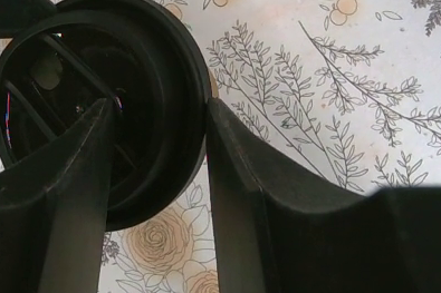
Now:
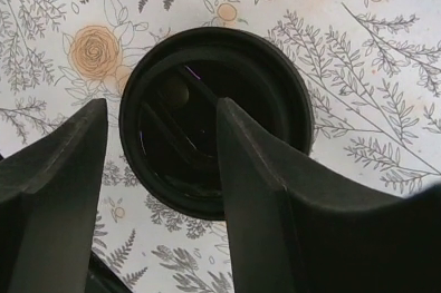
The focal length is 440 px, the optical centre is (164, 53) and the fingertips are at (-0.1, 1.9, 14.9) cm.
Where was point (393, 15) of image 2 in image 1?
[355, 43]
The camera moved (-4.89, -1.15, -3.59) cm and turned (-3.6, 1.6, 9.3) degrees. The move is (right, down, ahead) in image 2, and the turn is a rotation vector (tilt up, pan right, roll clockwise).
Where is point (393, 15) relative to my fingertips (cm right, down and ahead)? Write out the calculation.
Same point in image 1: (355, 43)
Lens distortion: small
Corrected for the turn = (355, 43) rotated by (3.6, -1.6, -9.3) degrees = (335, -14)
Parallax in x = 335 - 393 = -58 px
Pixels from centre = 335 - 164 = 171 px
Depth = (focal length * move right - pixels from centre * move ahead) / parallax = (440 * (-4.89) - 171 * (-3.59)) / (-58) = (-2151.6 - (-613.89)) / (-58) = -1537.71 / (-58) = 26.5 cm
Right of the camera: about 13.9 cm
Down from the camera: about -2.4 cm
Offset = (right, down, depth) - fingertips = (13.9, -2.4, 26.5) - (-0.1, 1.9, 14.9) = (14.0, -4.3, 11.6) cm
Between the fingers? no
